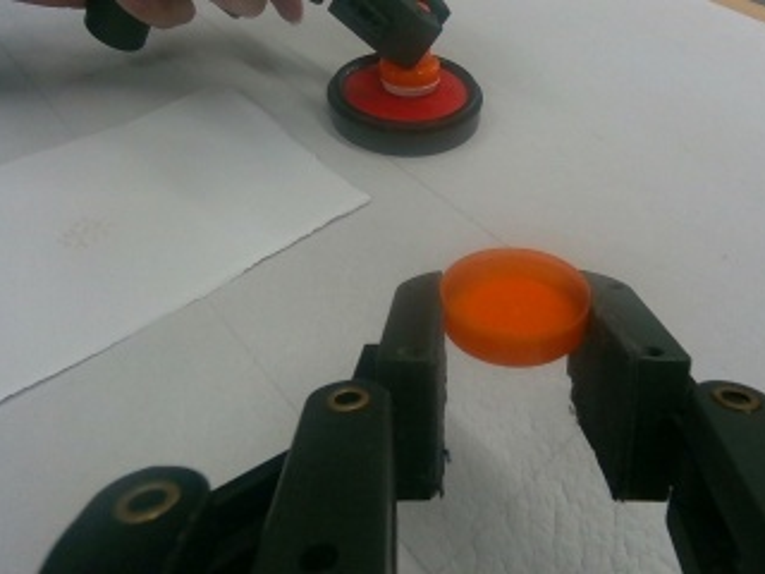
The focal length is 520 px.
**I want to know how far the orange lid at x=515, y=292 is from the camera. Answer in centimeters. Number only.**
8.8

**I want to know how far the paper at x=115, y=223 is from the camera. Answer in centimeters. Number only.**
18.0

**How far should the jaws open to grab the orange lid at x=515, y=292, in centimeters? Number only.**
2.3

